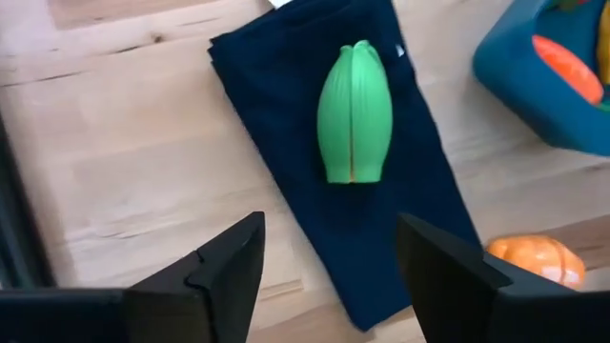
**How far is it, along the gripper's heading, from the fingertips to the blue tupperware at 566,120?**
9.7 centimetres in the pointing direction.

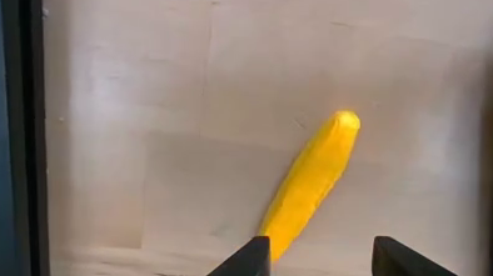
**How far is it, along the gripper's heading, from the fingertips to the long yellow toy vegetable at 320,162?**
3.4 centimetres in the pointing direction.

